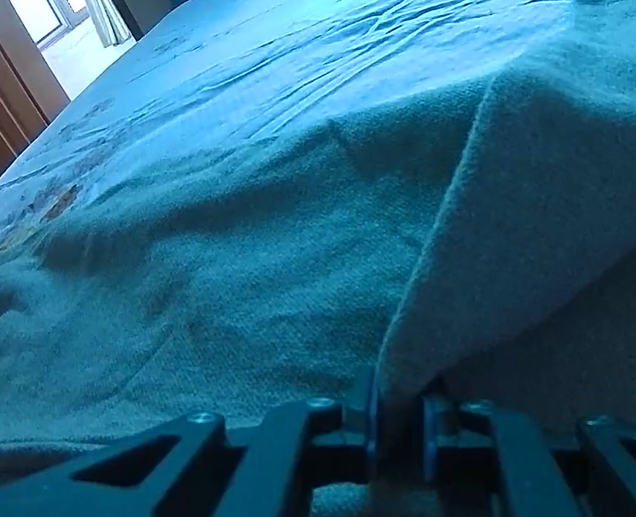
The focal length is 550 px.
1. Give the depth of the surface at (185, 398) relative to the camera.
6.9 inches
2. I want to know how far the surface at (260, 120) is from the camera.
15.0 inches
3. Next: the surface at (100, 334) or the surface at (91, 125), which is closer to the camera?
the surface at (100, 334)
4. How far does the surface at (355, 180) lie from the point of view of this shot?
9.2 inches
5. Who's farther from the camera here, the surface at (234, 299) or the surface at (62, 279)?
the surface at (62, 279)
